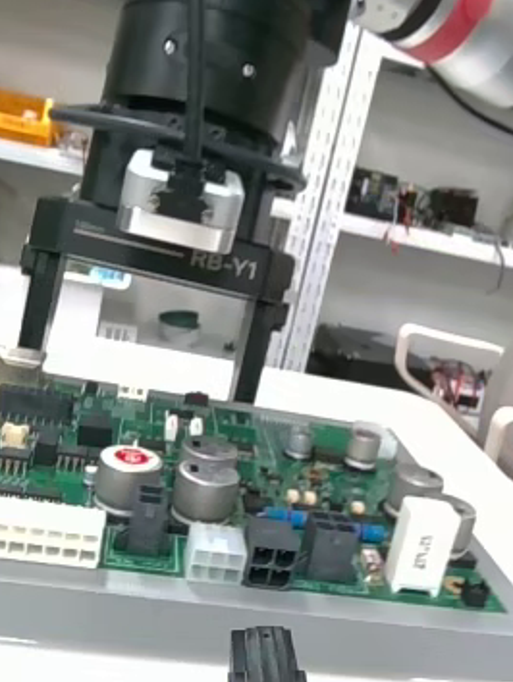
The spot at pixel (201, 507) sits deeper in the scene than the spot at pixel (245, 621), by 1.3 in.
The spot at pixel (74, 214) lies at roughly 12.8 in from the camera.
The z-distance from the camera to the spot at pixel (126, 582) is 7.6 in.
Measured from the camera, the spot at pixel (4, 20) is 103.0 in away.
